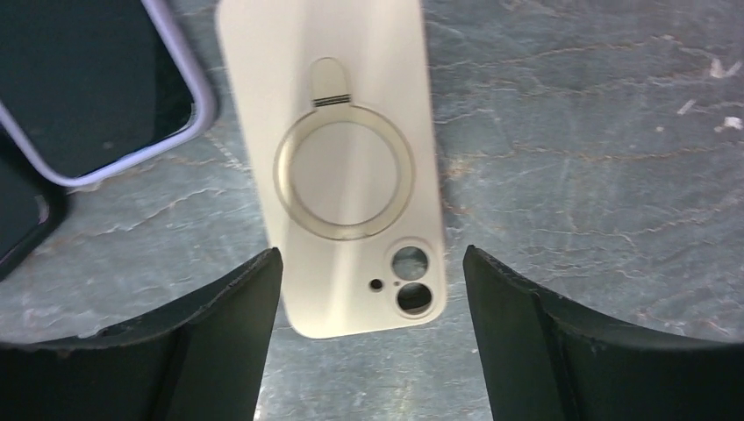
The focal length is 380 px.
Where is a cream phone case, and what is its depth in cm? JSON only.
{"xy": [326, 56], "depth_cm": 14.5}
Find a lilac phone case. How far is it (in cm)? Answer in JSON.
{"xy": [163, 21], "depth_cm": 13.8}
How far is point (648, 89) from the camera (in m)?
0.16
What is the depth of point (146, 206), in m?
0.17
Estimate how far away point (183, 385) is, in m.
0.07
